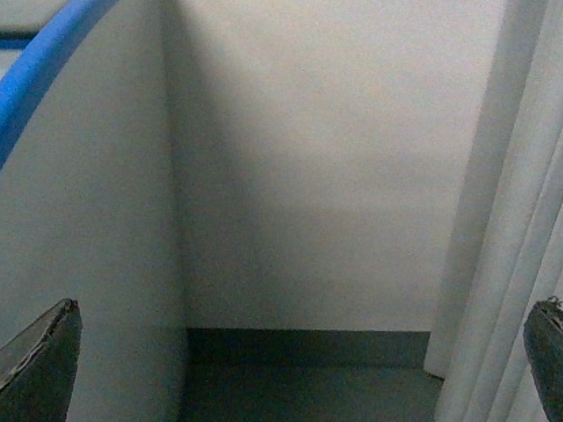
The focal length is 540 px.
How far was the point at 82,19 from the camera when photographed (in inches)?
18.27

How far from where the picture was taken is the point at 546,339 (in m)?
0.096

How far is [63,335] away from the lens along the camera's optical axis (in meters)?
0.089

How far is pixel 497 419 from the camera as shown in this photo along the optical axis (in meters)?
0.794

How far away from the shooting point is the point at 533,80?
0.650 m

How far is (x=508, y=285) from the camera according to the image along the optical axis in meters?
0.726

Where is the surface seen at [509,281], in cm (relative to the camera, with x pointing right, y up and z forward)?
(29.7, -9.2, 72.2)

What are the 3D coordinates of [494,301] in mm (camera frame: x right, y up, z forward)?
(290, -124, 754)

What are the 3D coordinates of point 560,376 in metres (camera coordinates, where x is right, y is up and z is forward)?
(0.046, -0.027, 0.092)

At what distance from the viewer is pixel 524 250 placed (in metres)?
0.681

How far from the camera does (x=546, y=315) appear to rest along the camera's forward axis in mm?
97

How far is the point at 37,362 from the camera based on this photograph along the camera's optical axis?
0.265 ft
